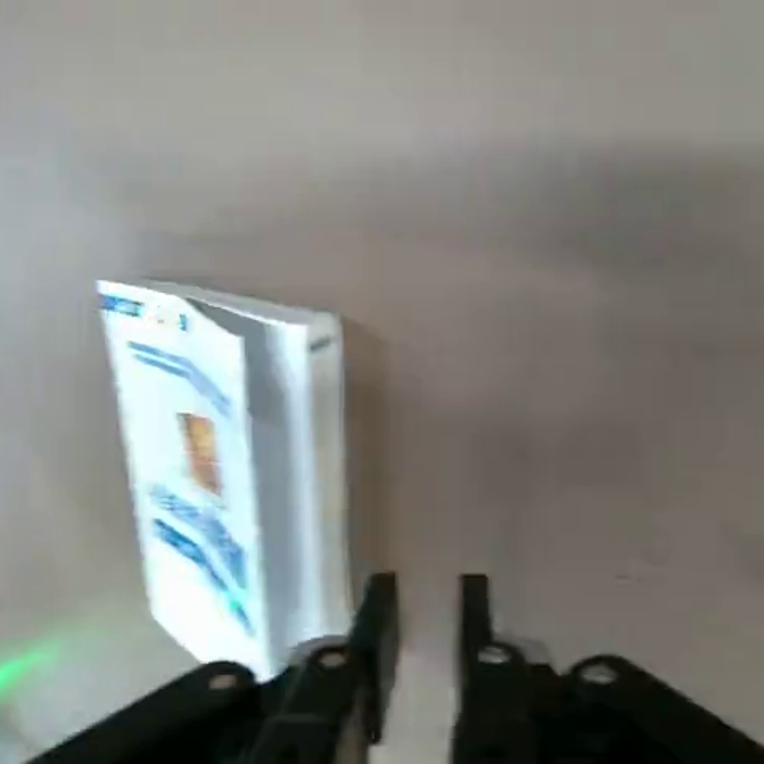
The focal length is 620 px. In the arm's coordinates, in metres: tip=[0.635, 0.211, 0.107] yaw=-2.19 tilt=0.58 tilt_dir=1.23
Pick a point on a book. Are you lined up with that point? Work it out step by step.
Book: pixel (226, 462)
Spot straight below the gripper: (583, 466)
Error right in the picture: about -0.169 m
Error up in the picture: about -0.022 m
Picture right, in the arm's axes = (cos(yaw), sin(yaw)) = (cos(-2.19), sin(-2.19)) = (-0.580, -0.814)
Picture up, in the arm's axes = (-sin(yaw), cos(yaw)) = (0.814, -0.580)
Move = error right * picture right + error up * picture up = -0.169 * (-0.580, -0.814) + (-0.022) * (0.814, -0.580) = (0.080, 0.150) m
Target = tip + move = (0.635, 0.211) + (0.080, 0.150) = (0.715, 0.361) m
Length of the move = sqrt(0.080^2 + 0.150^2) = 0.170 m
Lined up (within 0.02 m)? 0.170 >= 0.02, so no
